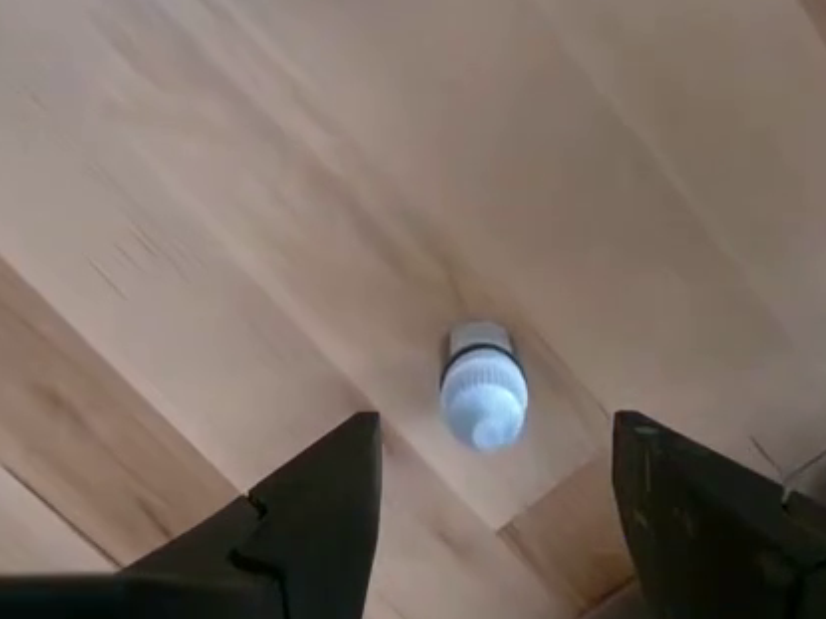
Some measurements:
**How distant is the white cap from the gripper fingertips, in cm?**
1.7 cm

